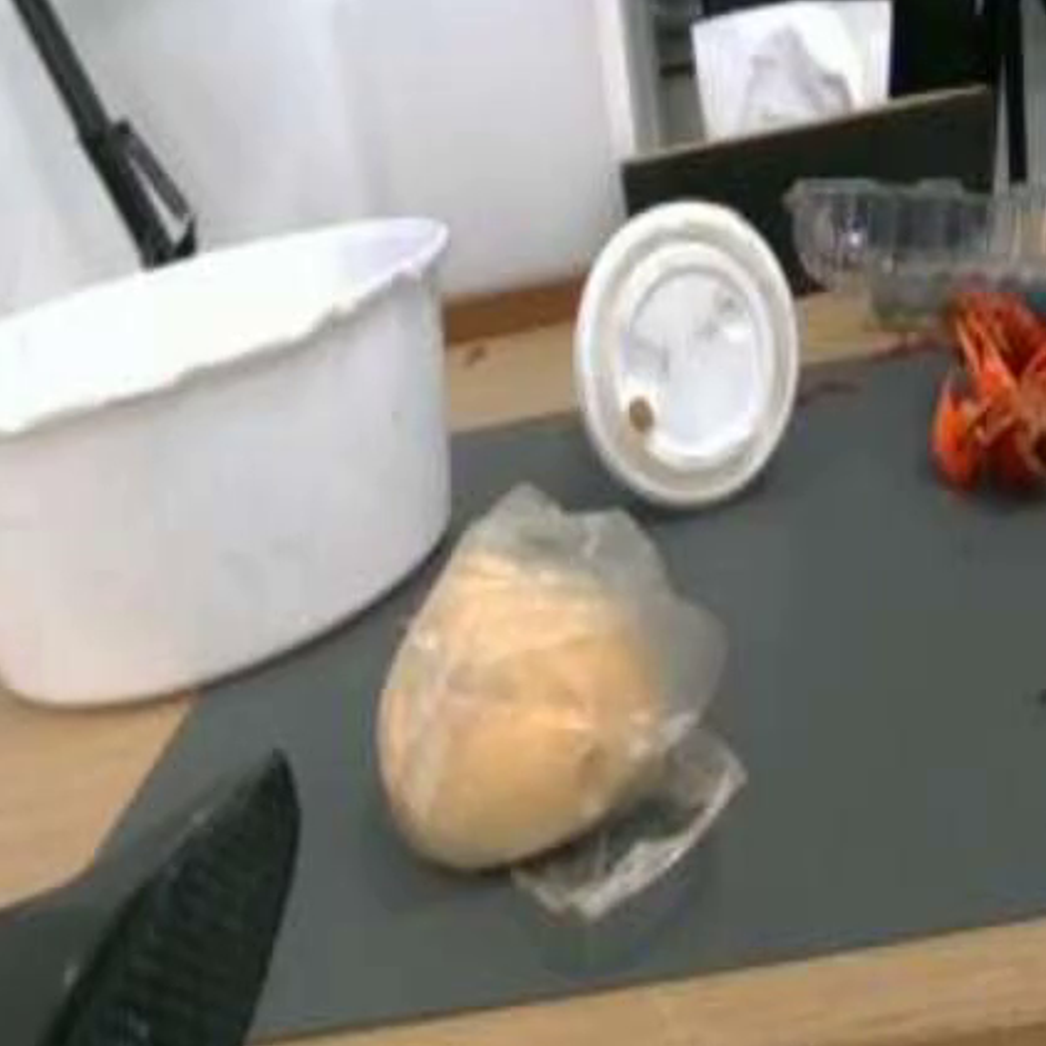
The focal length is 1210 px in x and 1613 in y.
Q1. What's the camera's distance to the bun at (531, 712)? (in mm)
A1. 299

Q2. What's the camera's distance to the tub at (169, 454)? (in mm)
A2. 397

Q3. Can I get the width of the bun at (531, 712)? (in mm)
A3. 66

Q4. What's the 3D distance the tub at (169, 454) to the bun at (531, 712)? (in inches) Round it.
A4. 7

